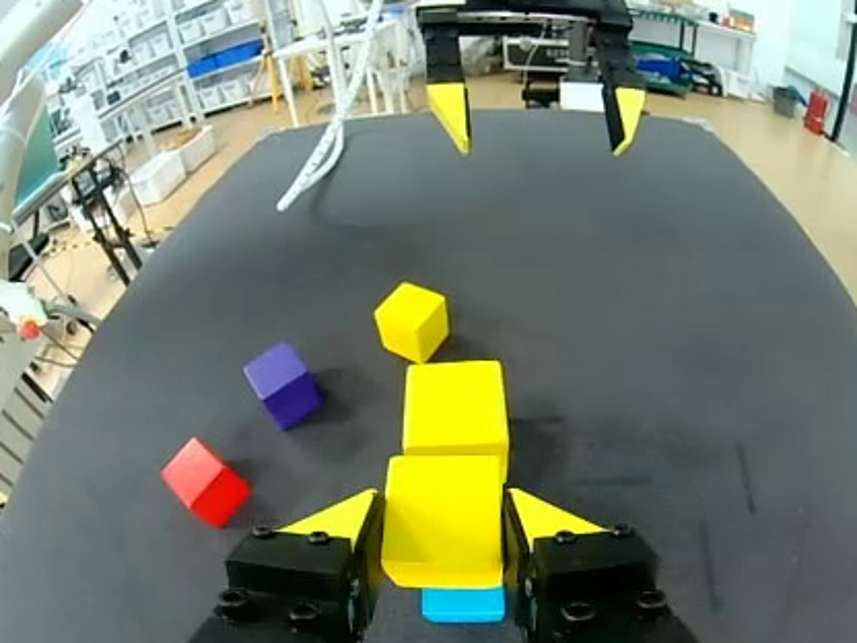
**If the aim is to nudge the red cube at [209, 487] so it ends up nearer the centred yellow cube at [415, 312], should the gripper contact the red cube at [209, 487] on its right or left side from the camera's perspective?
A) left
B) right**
A) left

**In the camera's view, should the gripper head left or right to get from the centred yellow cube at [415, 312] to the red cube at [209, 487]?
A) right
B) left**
B) left

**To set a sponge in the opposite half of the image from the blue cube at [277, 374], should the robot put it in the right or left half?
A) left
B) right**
B) right

